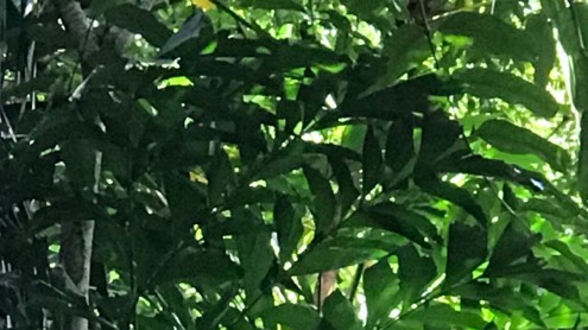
[request] Tell me how far into the scene the green leaf at pixel (506,89) sits, measured from the camera.
A: 2.5 meters
B: 1.7 meters
[reply] A
[request] Tell me how far into the scene the spot at pixel (384,185) sits, measured from the camera.
A: 5.2 meters
B: 2.5 meters
[reply] B
[request] Tell me how far into the scene the spot at pixel (242,278) sits, measured from the camera.
A: 3.8 meters
B: 2.6 meters
[reply] B
[request] Tell me how far into the scene the spot at pixel (215,150) sits, measured from the camera.
A: 5.2 meters
B: 2.6 meters
[reply] B
